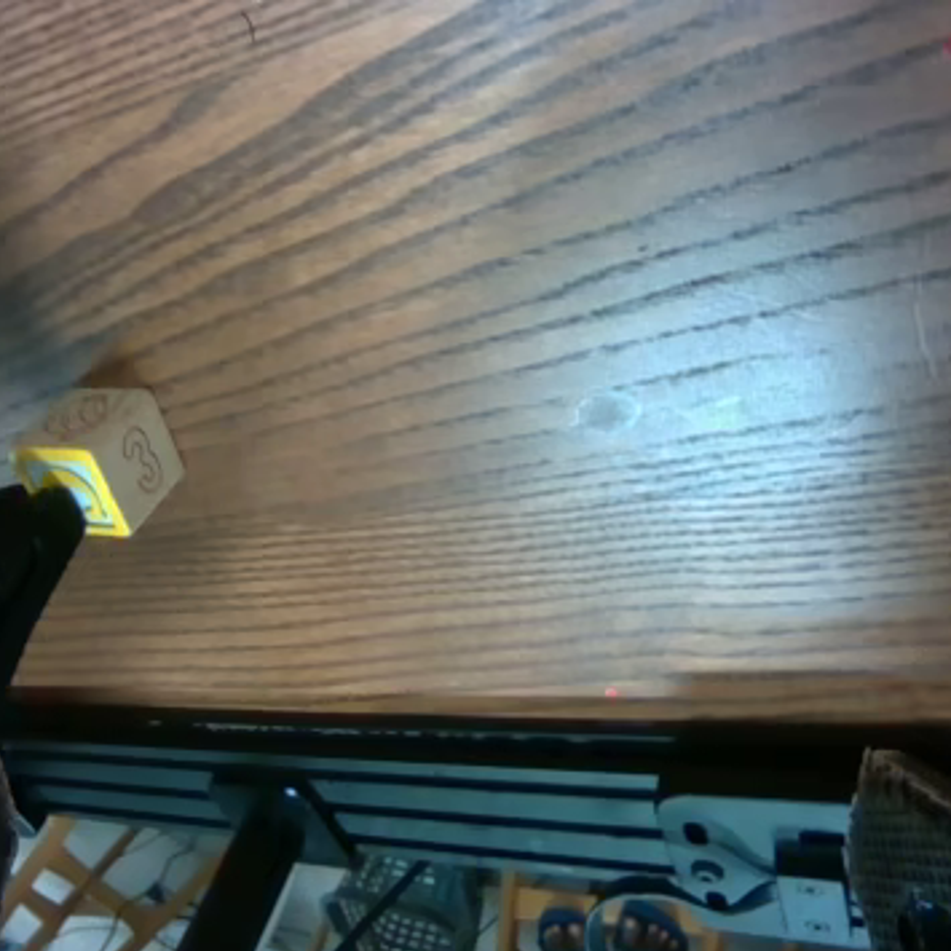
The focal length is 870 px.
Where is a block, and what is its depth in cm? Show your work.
Pixel: (97, 451)
Edge pixels: (54, 407), (155, 507)
Size in the image = sqrt((155 - 54)**2 + (507 - 407)**2) = 142 px
True size ~ 3.9 cm
Depth = focal length * true size / size in the image = 870 * 3.9 / 142 = 23.9 cm
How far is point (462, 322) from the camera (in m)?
0.198
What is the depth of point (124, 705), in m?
0.363
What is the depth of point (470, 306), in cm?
19.5
